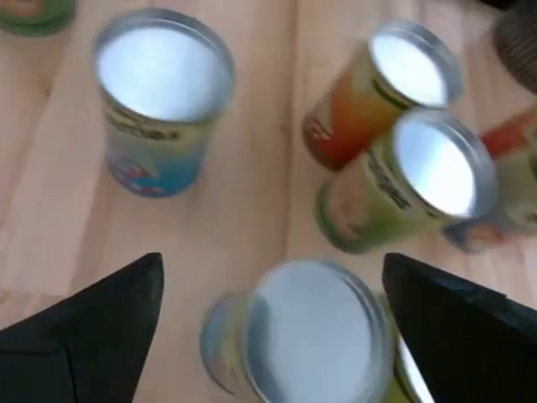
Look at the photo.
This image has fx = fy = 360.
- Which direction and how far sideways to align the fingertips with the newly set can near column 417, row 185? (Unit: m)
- 0.082 m right
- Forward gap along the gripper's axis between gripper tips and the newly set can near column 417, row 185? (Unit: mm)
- 90 mm
